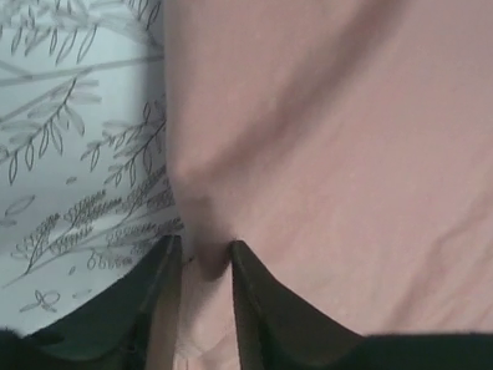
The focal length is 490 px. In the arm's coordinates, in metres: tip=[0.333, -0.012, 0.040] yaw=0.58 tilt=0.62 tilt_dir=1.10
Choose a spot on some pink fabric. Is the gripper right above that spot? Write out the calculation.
Pink fabric: at (392, 54)
Going straight down, the gripper lands at: (181, 224)
Gap right in the picture ≈ 0.092 m
Gap up in the picture ≈ 0.040 m
Picture right, in the arm's axes = (cos(yaw), sin(yaw)) = (cos(0.58), sin(0.58)) = (0.836, 0.548)
Picture up, in the arm's axes = (-sin(yaw), cos(yaw)) = (-0.548, 0.836)
Move = gap right × picture right + gap up × picture up = 0.092 × (0.836, 0.548) + 0.040 × (-0.548, 0.836) = (0.055, 0.084) m
Goal = tip + move = (0.333, -0.012) + (0.055, 0.084) = (0.388, 0.072) m
Length of the move = √(0.055² + 0.084²) = 0.100 m
Lined up (within 0.02 m)? 0.100 ≥ 0.02, so no
